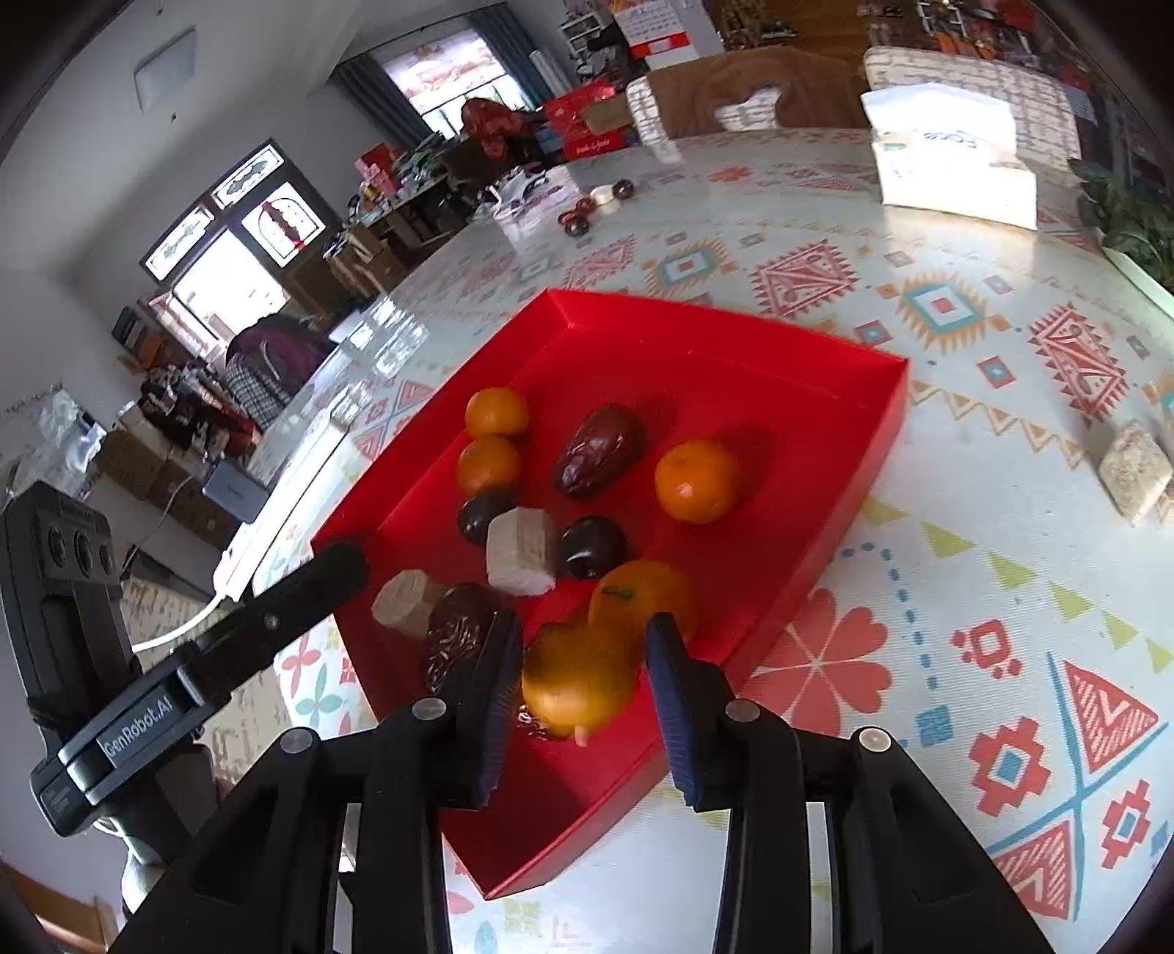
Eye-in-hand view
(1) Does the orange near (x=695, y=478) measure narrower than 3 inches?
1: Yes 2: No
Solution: 1: Yes
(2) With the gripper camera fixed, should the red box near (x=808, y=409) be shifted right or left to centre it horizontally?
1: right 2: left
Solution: 2: left
